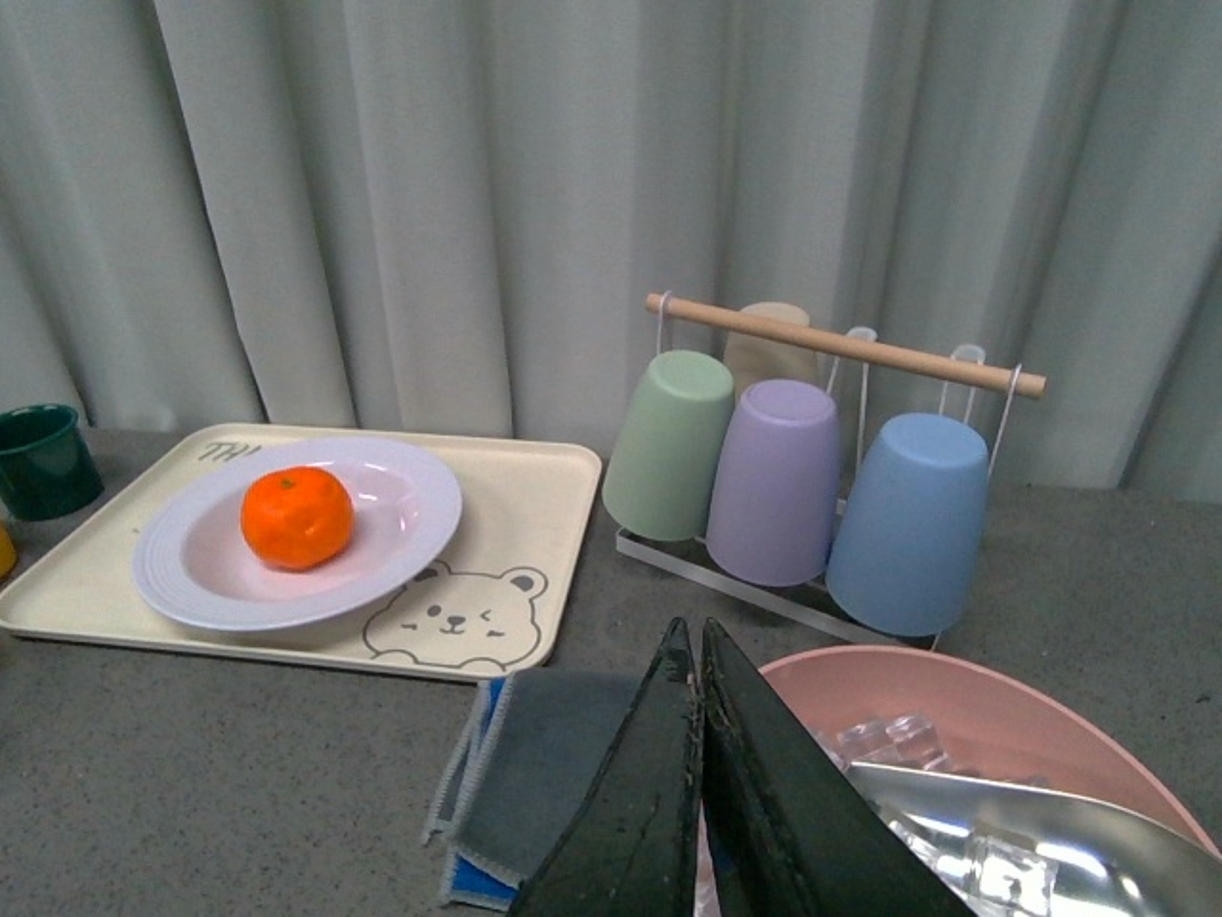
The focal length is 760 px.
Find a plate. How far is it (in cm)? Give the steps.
Pixel: (197, 572)
Endpoints: (138, 586), (455, 480)
Span in the image = √((455 - 138)² + (586 - 480)²) = 334 px
True span ≈ 22.3 cm
Depth = focal length · true span / span in the image = 760 · 22.3 / 334 = 50.7 cm
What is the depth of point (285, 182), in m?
0.573
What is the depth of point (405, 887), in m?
0.354
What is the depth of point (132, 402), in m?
0.734
